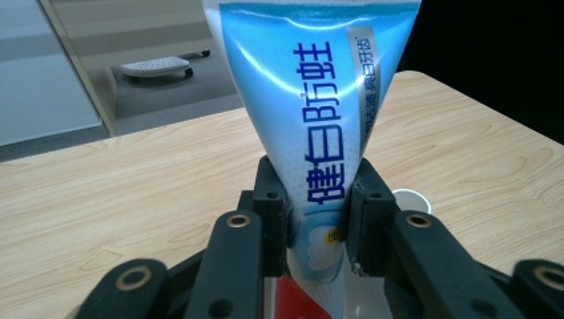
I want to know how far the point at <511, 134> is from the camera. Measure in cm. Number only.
35.5
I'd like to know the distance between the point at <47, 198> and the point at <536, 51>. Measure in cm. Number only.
146.1
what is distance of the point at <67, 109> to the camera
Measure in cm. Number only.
126.3
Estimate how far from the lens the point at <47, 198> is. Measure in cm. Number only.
29.0
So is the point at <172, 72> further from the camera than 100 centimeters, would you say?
yes
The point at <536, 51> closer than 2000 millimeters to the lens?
yes
